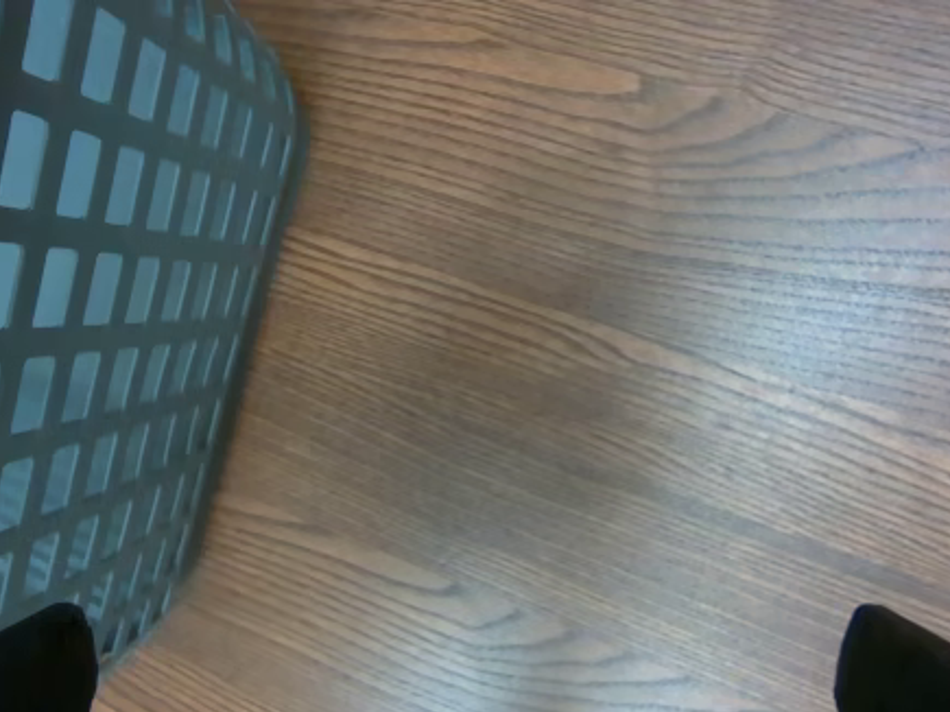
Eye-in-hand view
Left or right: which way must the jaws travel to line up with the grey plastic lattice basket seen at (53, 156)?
Left
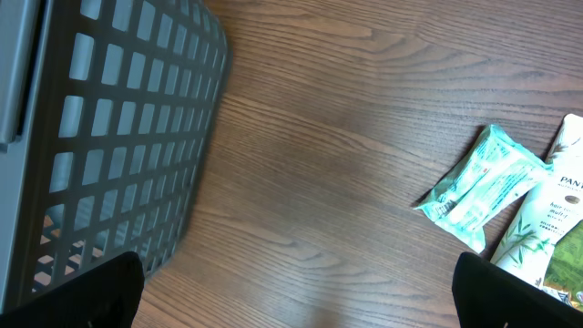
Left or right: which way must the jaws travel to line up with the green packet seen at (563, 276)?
Right
